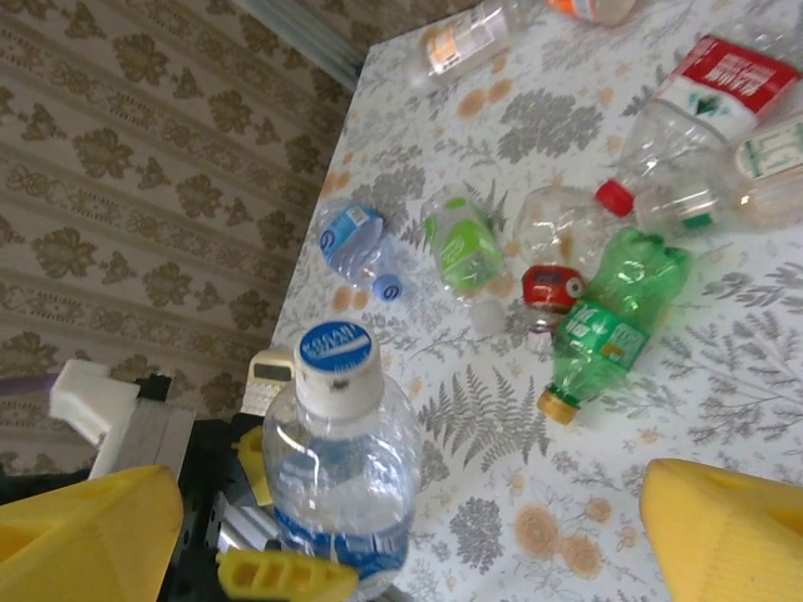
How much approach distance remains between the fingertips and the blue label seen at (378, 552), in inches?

3.2 inches

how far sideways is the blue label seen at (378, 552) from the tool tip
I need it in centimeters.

1.3 centimeters left

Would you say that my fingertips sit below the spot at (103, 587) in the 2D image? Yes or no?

no

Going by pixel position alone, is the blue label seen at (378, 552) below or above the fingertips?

below

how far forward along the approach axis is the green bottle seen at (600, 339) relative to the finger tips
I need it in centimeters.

24.1 centimeters

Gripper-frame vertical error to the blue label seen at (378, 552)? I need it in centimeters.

12.4 centimeters down

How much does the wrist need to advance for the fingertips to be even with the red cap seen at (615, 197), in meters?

0.331 meters

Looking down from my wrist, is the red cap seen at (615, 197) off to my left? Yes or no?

no

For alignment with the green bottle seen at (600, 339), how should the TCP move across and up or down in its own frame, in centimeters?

14.4 centimeters right and 10.5 centimeters down

